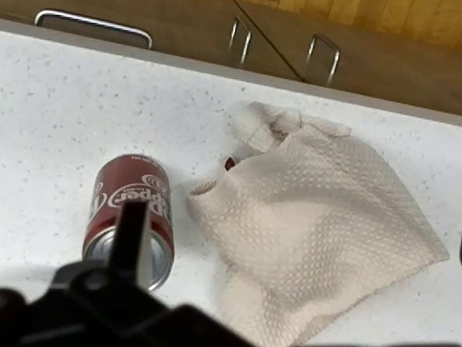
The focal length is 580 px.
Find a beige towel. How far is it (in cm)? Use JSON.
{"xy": [315, 224], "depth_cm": 42.6}
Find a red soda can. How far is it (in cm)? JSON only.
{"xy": [131, 176], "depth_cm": 39.9}
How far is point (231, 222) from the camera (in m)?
0.423
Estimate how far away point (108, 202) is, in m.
0.370
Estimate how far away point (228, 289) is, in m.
0.491
